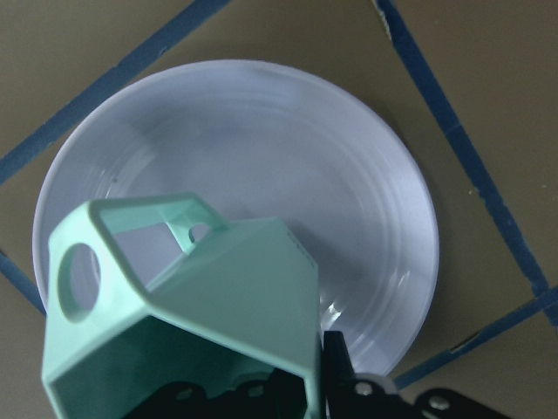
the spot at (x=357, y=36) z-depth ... 7.7 inches
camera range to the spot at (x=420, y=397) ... 4.2 inches
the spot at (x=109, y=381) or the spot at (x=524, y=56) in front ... The spot at (x=109, y=381)
